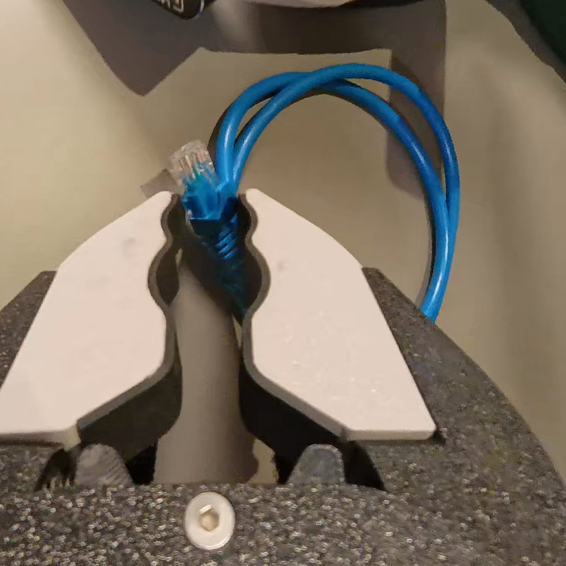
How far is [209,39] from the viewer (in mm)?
149

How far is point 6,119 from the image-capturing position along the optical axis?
109 mm

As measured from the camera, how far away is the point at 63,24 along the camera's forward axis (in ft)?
0.386

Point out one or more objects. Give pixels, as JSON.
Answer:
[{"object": "blue cord", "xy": [414, 140]}]

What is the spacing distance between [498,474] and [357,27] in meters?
0.195

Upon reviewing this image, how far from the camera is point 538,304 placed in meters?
0.280

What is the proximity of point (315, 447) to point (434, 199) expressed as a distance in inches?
7.02

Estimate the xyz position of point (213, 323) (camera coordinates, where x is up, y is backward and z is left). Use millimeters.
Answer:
(-13, -153, 26)

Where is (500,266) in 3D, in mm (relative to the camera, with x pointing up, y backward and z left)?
(13, -260, -114)

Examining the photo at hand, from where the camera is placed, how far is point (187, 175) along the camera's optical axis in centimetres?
12.2

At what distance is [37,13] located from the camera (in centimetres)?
11.3

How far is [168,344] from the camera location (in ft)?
0.248

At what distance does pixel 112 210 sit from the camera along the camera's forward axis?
13.0cm
